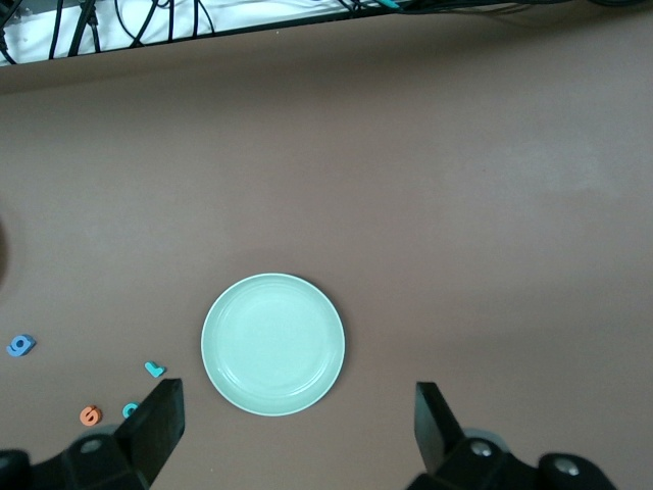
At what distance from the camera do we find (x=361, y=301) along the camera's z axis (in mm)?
569

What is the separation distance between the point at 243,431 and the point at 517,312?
433 millimetres

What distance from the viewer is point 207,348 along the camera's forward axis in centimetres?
54.8

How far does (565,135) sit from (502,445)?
459 millimetres

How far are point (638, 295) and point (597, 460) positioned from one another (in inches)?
9.68

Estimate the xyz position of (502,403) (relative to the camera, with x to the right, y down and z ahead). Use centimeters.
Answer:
(25.1, 22.7, 56.7)

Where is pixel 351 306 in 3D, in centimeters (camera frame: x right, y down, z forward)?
(3.2, 8.6, 56.9)

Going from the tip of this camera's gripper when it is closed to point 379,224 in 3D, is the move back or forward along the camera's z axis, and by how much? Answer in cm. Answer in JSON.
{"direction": "forward", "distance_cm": 40.4}

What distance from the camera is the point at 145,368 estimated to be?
1.870ft

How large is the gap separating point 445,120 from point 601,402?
46.6 cm

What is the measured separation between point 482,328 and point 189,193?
1.526 ft

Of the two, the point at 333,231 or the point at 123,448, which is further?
the point at 333,231

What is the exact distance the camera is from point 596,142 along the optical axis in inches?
22.30

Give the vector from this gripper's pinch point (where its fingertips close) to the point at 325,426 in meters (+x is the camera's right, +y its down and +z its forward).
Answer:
(0.006, 0.200, 0.405)

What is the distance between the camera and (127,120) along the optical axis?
0.569m

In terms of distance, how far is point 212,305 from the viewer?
1.868 feet

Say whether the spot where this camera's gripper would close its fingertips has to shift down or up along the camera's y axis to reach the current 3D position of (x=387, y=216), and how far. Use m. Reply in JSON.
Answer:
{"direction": "up", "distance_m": 0.102}

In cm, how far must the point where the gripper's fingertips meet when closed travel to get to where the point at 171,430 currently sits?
5.2

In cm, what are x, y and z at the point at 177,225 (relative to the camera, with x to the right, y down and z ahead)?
(-22.0, -3.1, 56.9)

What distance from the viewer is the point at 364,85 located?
1.863 feet

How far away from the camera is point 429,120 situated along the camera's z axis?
0.567 metres

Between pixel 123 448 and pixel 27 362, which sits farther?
pixel 27 362

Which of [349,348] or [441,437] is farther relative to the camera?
[349,348]

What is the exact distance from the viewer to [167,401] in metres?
0.134

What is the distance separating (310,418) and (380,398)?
0.104m
